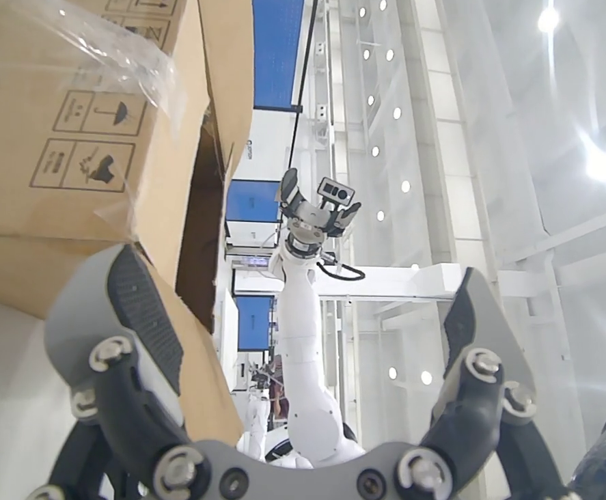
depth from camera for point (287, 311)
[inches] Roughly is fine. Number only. 25
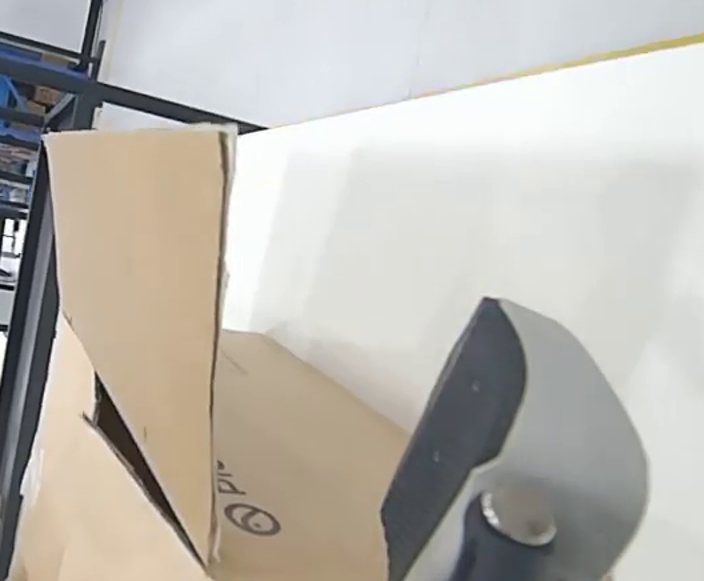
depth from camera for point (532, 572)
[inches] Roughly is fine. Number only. 3
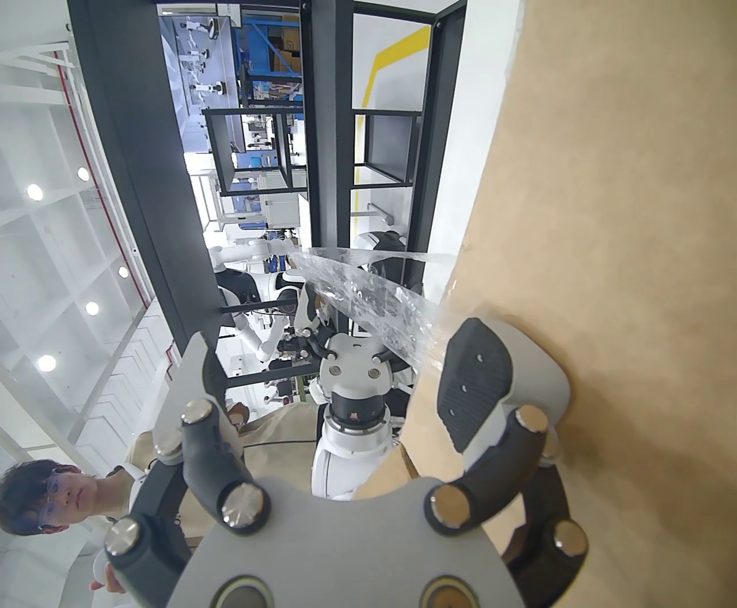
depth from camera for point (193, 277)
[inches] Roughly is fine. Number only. 24
